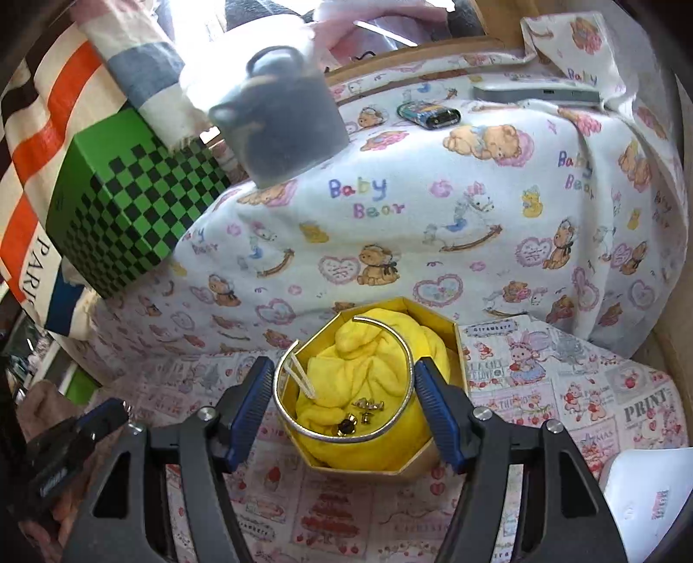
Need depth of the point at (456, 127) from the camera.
4.3 inches
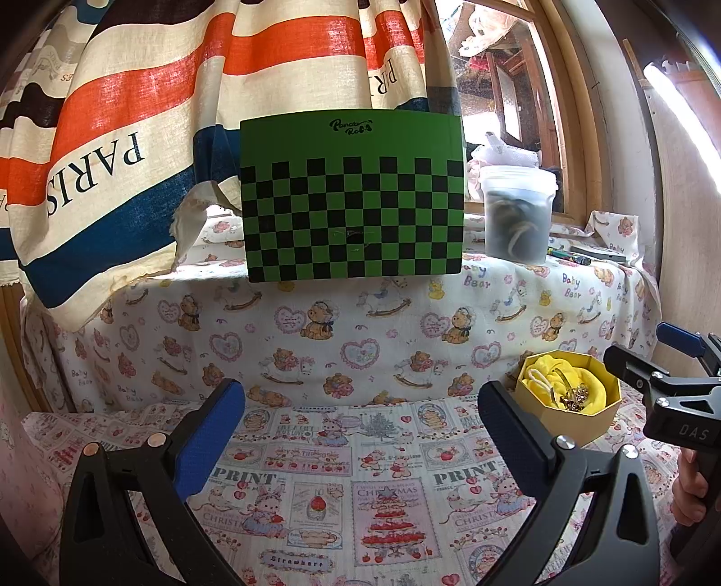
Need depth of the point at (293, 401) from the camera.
10.6 inches
